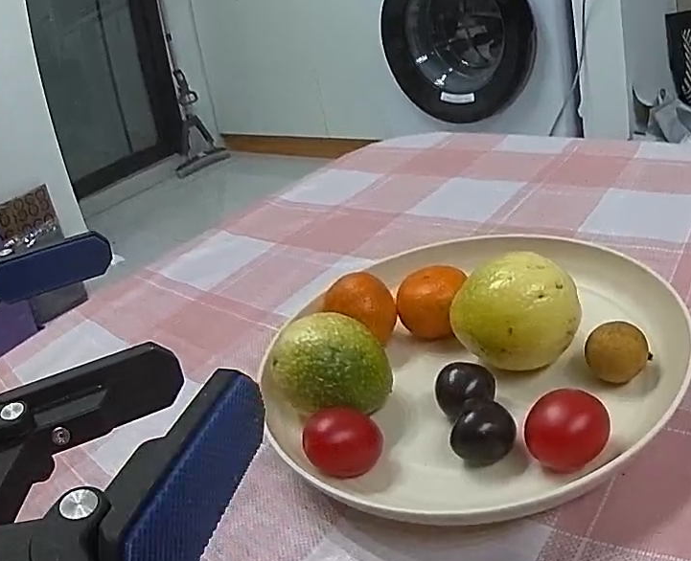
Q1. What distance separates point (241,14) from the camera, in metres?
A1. About 2.209 metres.

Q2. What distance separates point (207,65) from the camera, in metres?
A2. About 2.559 metres.

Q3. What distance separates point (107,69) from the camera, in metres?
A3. About 2.382 metres.

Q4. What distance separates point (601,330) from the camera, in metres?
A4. About 0.245 metres.

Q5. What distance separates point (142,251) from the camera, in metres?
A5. About 1.922 metres.

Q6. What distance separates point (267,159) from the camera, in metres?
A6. About 2.481 metres.

